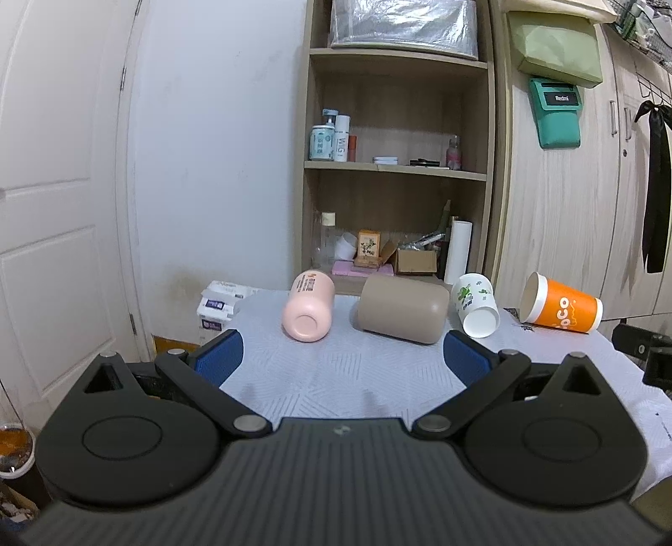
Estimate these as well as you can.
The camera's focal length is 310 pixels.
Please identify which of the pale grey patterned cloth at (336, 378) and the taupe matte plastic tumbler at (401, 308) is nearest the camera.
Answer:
It's the pale grey patterned cloth.
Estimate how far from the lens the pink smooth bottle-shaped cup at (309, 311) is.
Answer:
The pink smooth bottle-shaped cup at (309, 311) sits about 359mm away.
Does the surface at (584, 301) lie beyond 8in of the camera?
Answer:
Yep
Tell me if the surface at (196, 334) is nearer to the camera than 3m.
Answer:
Yep
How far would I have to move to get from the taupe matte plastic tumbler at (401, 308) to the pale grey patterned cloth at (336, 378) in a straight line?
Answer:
Estimated: 119mm.
